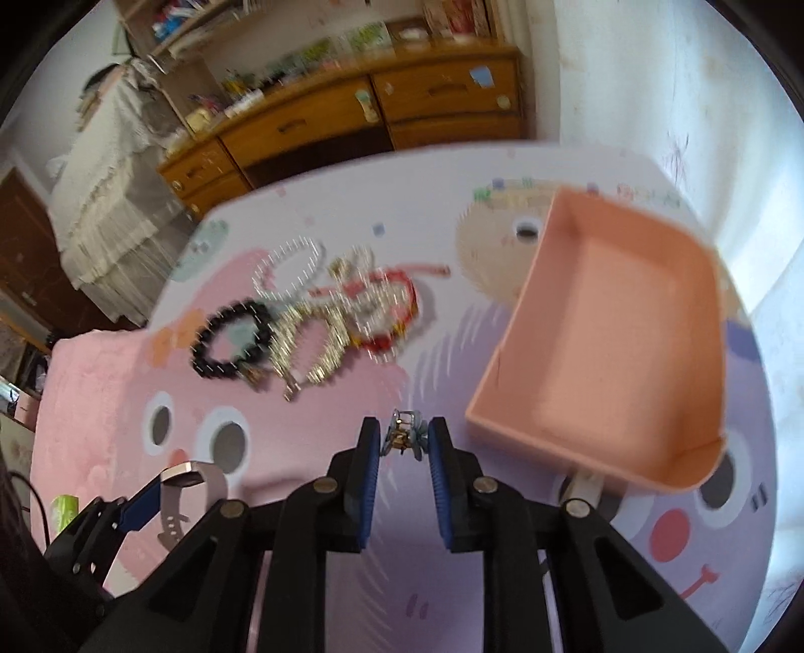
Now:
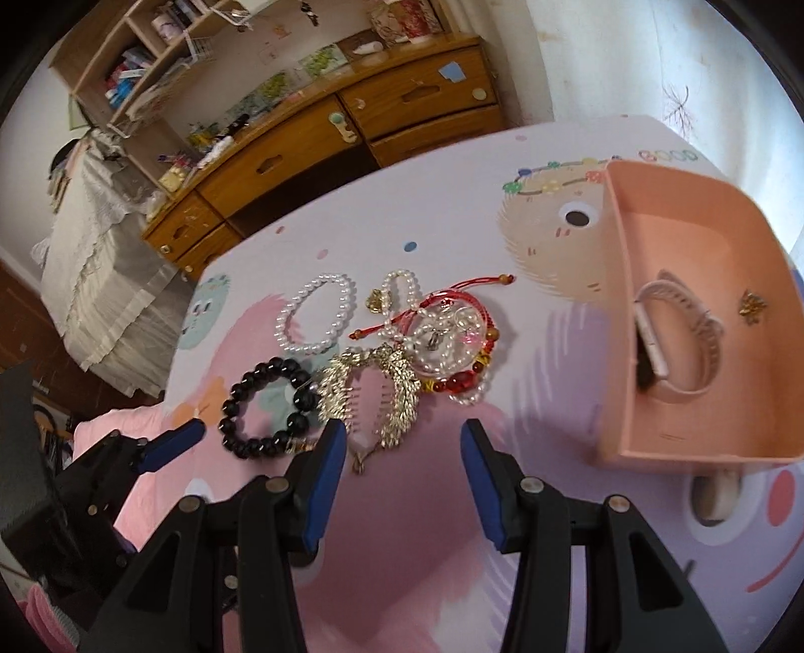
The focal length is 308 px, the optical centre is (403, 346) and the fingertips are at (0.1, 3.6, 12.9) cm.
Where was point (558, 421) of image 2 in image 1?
[449, 393]
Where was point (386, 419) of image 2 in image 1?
[317, 362]
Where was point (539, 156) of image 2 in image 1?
[517, 173]
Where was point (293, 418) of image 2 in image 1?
[251, 350]
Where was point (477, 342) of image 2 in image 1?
[399, 315]
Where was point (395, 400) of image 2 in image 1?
[327, 348]
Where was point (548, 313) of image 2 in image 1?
[468, 306]
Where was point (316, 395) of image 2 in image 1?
[272, 334]
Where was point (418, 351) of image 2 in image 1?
[356, 314]
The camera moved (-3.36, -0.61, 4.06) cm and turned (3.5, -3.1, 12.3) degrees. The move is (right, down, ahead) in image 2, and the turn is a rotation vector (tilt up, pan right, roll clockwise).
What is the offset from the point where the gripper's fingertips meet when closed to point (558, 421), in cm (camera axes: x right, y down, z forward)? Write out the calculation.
In image 1: (449, 393)
Lens distortion: too large to triangulate
Estimated depth ≈ 13.5 cm
Right of the camera ≈ 7.6 cm
Down from the camera ≈ 3.7 cm
From the fingertips = (right, down, depth) - fingertips = (7.6, 3.7, 13.5) - (0.1, 3.6, 12.9) = (7.5, 0.1, 0.6) cm
Is that point where the fingertips would close? no
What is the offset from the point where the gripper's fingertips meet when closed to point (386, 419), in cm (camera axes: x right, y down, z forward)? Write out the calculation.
In image 1: (317, 362)
Lens distortion: small
Corrected for the turn = (317, 362) rotated by (-3.5, 3.1, -12.3) degrees = (341, 397)
Disparity in x = 341 - 386 = -45 px
Pixels from centre = 341 - 403 = -62 px
Depth = (focal length · move right - pixels from centre · move ahead) / disparity = (308 · (-3.36) - (-62) · 4.06) / (-45) = (-1034.88 - (-251.72)) / (-45) = -783.16 / (-45) = 17.4 cm
Right of the camera = (x - centre x) · depth / focal length = (386 - 403) · 17.4 / 308 = -1.0 cm
Down from the camera = (y - centre y) · depth / focal length = (419 - 346) · 17.4 / 308 = 4.1 cm
From the fingertips = (right, down, depth) - fingertips = (-1.0, 4.1, 17.4) - (0.1, 3.6, 12.9) = (-1.1, 0.5, 4.5) cm
Is that point where the fingertips would close? no
